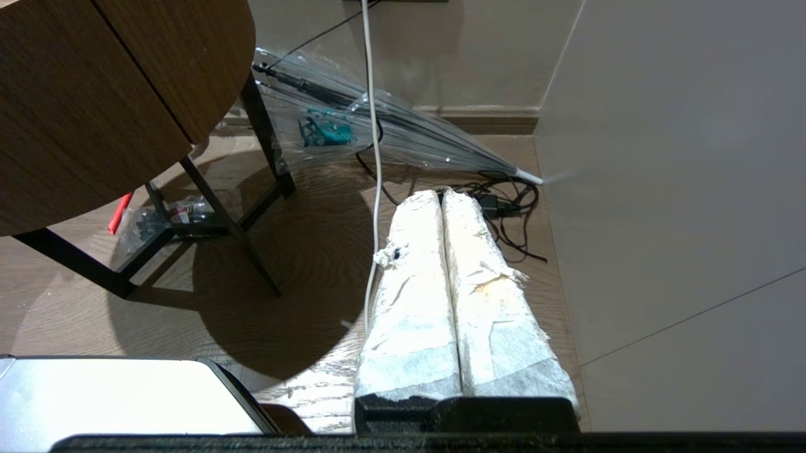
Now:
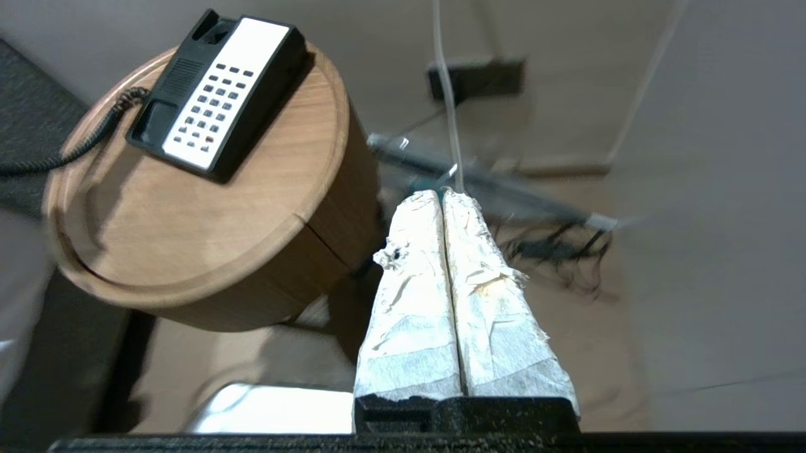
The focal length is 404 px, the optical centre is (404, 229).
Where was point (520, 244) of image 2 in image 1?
hidden
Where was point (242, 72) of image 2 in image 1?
out of view
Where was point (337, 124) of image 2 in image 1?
out of view
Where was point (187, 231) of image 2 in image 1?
out of view
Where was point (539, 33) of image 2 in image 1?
out of view
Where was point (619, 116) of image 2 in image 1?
[552, 47]
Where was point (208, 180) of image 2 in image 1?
out of view
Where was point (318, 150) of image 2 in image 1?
out of view
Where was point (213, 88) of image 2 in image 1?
out of view
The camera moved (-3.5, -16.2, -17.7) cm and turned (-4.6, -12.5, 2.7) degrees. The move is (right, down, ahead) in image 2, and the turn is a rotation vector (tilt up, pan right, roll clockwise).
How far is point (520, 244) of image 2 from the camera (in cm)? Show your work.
In image 1: hidden, so can't triangulate
Depth ~ 91.4 cm
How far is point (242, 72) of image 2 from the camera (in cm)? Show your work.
In image 1: out of view, so can't triangulate
Depth ~ 42.3 cm
